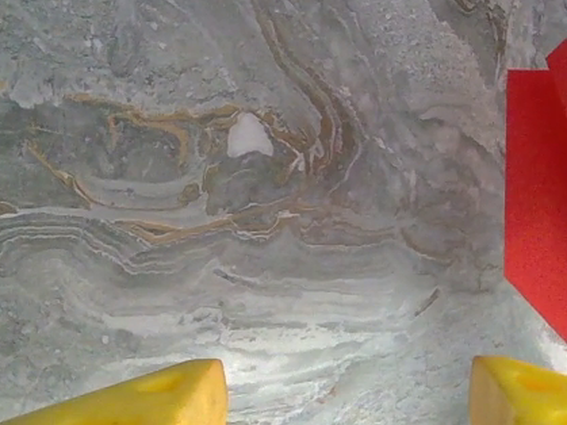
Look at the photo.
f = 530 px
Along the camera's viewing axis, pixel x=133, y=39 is 7 inches out.
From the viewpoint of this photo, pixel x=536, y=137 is 9 inches away.
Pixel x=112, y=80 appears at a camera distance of 7 inches.
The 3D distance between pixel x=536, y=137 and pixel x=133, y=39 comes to 7 inches.
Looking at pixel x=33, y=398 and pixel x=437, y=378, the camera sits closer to pixel x=33, y=398.
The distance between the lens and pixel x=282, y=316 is 9 inches.
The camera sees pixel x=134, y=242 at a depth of 7 inches.
